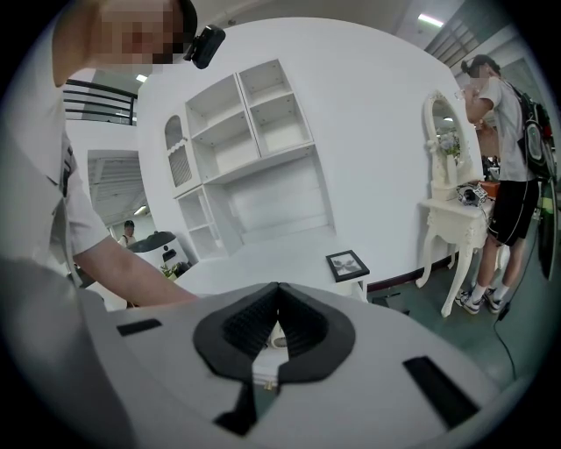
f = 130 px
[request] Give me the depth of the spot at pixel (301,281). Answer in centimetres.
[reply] Around 43.1 centimetres
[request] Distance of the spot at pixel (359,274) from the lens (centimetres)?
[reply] Around 36.5 centimetres
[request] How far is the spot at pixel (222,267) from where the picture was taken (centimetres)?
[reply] Around 71.7 centimetres
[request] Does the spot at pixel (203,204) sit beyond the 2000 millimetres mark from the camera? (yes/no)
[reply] No
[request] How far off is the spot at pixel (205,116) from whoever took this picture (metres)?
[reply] Around 0.823 metres
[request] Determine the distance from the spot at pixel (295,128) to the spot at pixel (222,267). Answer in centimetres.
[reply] Around 101.4 centimetres
